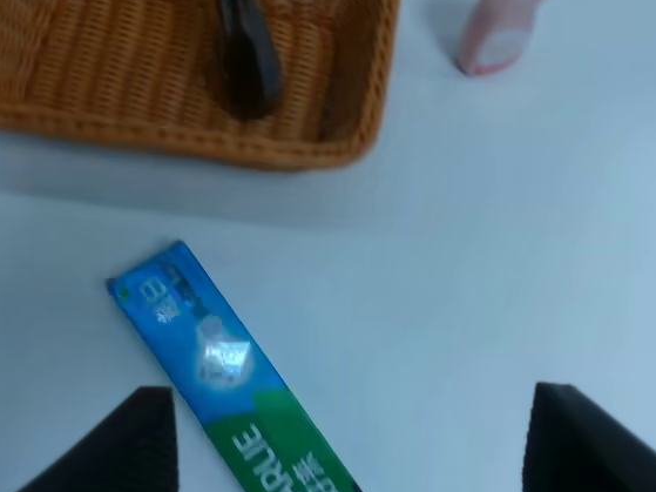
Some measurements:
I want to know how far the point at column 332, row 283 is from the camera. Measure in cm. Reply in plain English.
It's about 50.1 cm away.
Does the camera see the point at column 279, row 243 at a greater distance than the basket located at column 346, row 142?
Yes
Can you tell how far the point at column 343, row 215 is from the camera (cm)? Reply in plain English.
Around 51.7 cm.
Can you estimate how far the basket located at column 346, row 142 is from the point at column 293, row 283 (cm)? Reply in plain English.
Estimated: 11.6 cm.
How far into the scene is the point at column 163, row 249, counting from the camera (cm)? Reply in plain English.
50.5 cm from the camera.
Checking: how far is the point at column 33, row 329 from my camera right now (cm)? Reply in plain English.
That's 48.4 cm.
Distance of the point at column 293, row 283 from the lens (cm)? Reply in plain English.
Approximately 50.0 cm.
